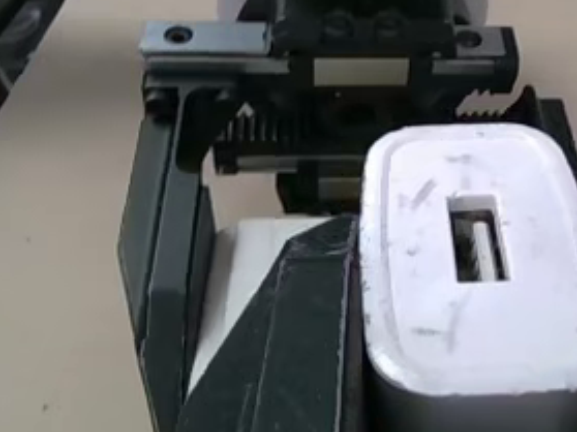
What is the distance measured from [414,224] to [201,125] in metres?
0.10

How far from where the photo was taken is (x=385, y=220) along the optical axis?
8.0 centimetres

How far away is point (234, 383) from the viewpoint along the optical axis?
2.65 inches

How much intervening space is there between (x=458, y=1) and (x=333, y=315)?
0.426ft

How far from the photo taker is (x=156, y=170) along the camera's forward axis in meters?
0.16

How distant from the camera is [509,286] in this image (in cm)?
7.3

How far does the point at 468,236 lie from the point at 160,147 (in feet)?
0.32

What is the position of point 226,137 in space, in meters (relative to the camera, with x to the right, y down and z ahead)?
(-0.013, -0.017, 0.183)

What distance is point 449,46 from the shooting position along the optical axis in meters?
0.16

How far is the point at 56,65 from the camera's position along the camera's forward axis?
33.5 centimetres

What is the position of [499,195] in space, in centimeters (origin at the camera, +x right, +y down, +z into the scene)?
(2.1, -0.2, 8.1)

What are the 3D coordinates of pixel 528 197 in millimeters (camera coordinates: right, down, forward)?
(24, -2, 81)

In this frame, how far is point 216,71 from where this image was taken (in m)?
0.17

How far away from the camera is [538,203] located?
3.16 inches

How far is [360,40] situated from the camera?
0.16m

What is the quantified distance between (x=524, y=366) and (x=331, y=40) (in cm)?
10.4

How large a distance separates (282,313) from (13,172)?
0.23 metres
